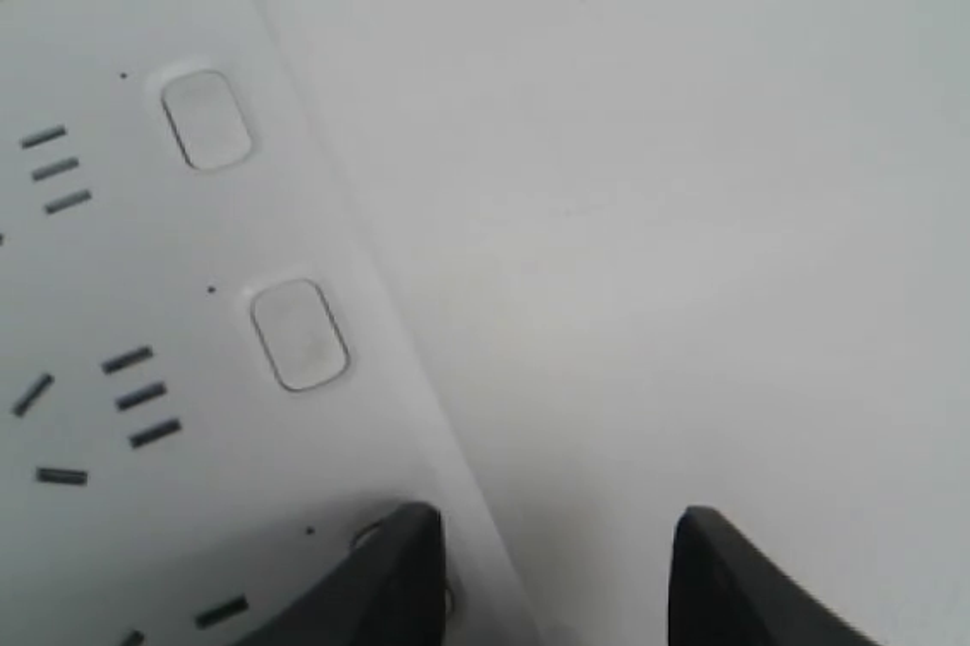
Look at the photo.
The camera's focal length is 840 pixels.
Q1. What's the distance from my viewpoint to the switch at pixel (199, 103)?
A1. ~142 millimeters

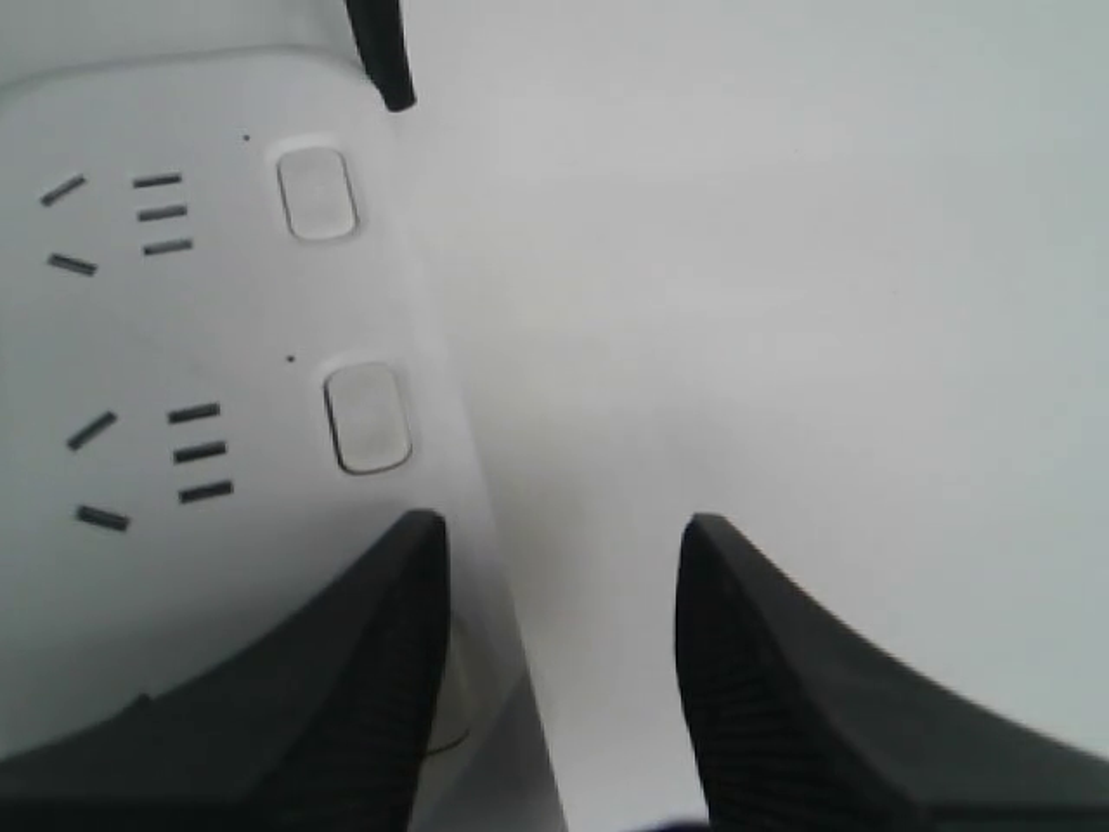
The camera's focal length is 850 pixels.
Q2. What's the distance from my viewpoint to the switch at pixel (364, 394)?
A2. ~141 millimeters

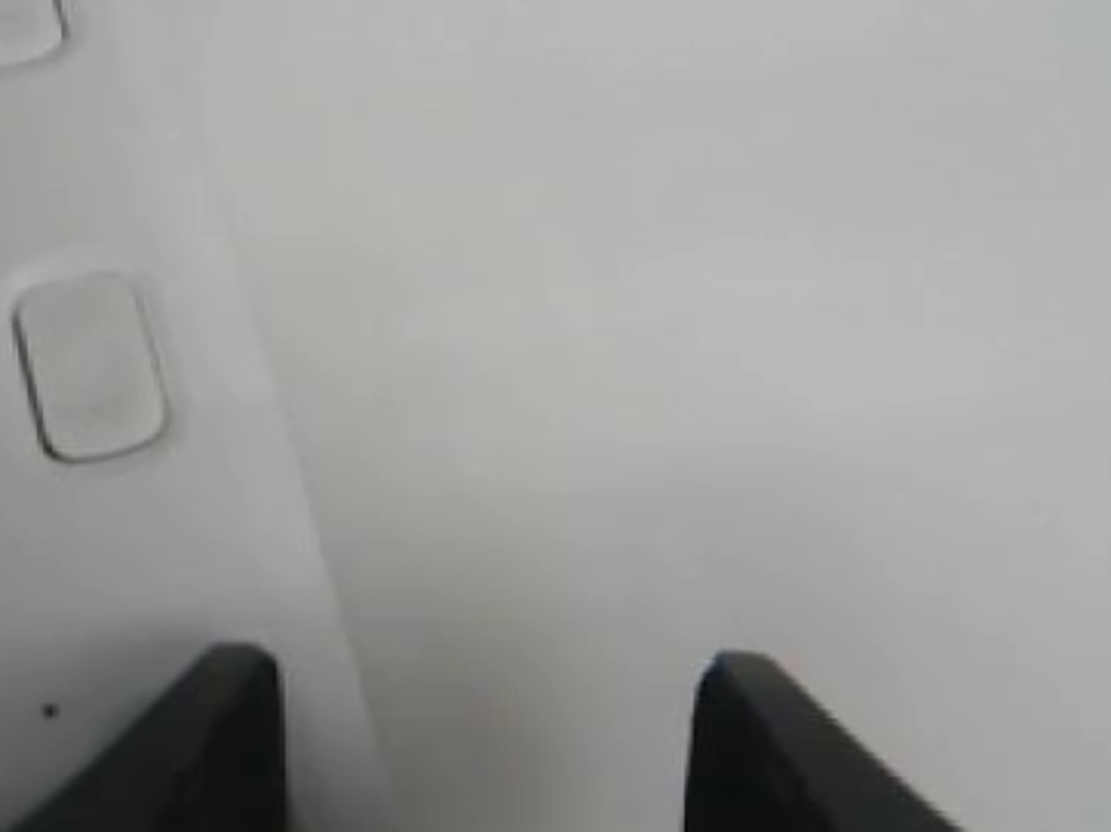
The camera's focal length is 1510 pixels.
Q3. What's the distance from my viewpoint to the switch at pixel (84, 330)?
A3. ~139 millimeters

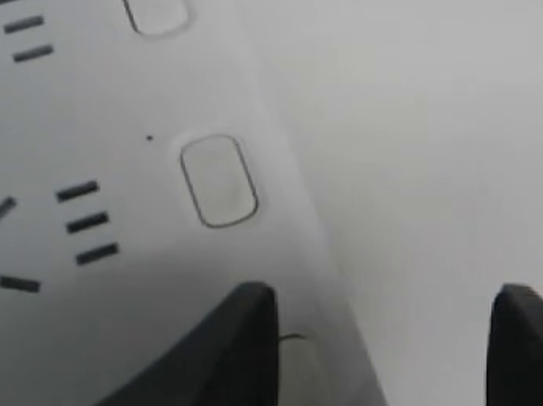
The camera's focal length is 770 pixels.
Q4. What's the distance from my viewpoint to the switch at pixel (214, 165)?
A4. ~153 millimeters

